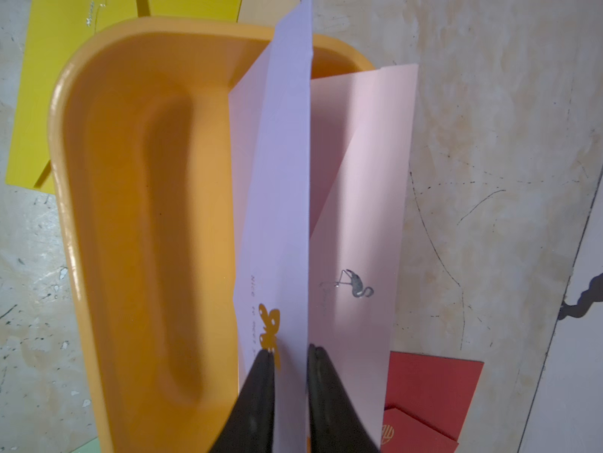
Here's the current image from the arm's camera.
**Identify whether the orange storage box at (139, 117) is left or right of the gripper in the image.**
left

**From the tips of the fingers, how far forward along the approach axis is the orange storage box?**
about 10.0cm

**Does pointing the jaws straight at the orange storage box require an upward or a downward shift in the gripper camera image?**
up

